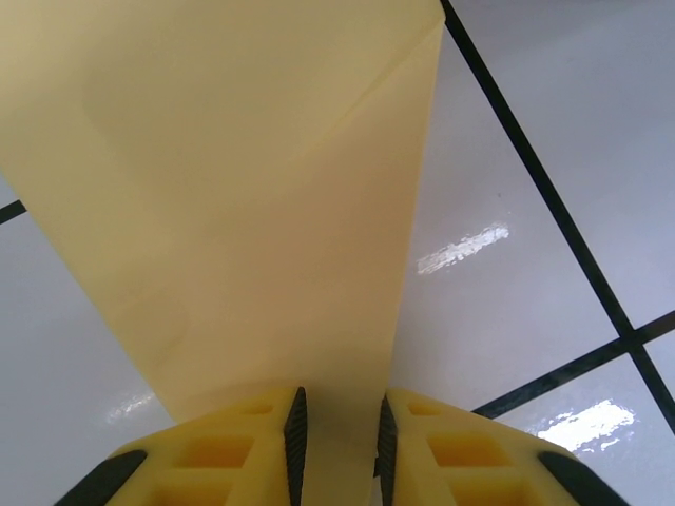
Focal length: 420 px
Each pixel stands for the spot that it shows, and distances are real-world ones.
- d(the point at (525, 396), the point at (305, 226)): 0.068 meters.
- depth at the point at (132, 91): 0.106 meters.
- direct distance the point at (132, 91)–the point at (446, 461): 0.111 meters.
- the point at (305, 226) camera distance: 0.104 meters.
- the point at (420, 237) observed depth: 0.105 meters.
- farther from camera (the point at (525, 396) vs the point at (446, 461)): The point at (525, 396).
